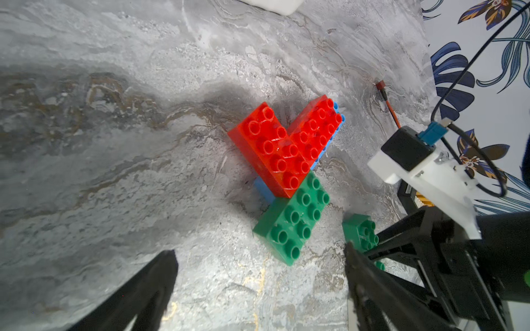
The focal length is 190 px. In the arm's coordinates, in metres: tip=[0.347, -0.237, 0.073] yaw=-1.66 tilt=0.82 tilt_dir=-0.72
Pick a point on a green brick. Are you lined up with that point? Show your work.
Green brick: pixel (284, 228)
Spot straight below the gripper: (219, 236)
Offset right in the picture: about 0.032 m
Offset up in the picture: about 0.009 m
Picture right, in the arm's axes = (cos(yaw), sin(yaw)) = (cos(-1.66), sin(-1.66)) = (-0.089, -0.996)
Picture up, in the arm's axes = (-sin(yaw), cos(yaw)) = (0.996, -0.089)
Move = offset right * picture right + offset up * picture up = 0.032 * (-0.089, -0.996) + 0.009 * (0.996, -0.089) = (0.006, -0.033) m
Goal = tip + move = (0.347, -0.237) + (0.006, -0.033) = (0.353, -0.270) m
Length of the move = sqrt(0.006^2 + (-0.033)^2) = 0.034 m
Lined up (within 0.02 m)? 0.034 >= 0.02, so no
